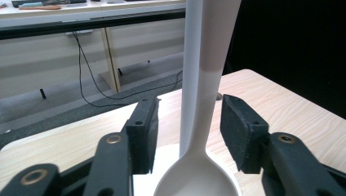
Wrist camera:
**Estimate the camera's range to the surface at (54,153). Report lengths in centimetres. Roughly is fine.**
37 centimetres

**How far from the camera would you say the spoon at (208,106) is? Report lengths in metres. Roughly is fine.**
0.09 metres

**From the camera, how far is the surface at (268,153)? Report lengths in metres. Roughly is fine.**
0.07 metres

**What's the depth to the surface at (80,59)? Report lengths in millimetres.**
1277 millimetres

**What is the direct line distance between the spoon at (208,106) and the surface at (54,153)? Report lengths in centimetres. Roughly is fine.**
41 centimetres

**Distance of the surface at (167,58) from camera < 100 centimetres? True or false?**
False

